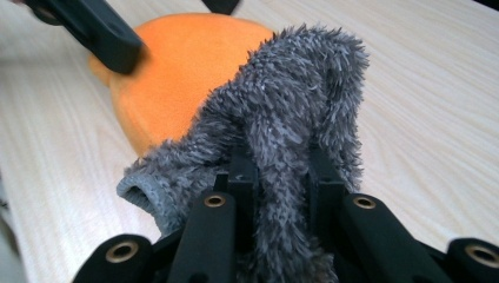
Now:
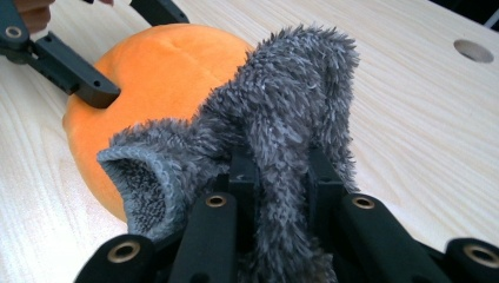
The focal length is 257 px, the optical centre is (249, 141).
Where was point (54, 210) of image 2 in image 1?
[109, 214]
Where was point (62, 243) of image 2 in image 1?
hidden
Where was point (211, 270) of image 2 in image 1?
on the gripper
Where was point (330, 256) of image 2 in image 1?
on the gripper
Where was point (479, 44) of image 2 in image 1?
out of view
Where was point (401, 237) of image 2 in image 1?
on the gripper
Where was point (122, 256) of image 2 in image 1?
on the gripper
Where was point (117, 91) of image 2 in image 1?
moved
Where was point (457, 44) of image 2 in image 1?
out of view
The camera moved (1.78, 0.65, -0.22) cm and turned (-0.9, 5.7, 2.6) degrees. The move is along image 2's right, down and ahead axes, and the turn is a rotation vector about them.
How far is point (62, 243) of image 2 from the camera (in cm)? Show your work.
In image 1: hidden, so can't triangulate
Estimated depth ≈ 15.2 cm
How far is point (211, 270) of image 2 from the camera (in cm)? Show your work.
In image 1: it moves with the camera, so can't triangulate
Estimated depth ≈ 4.8 cm
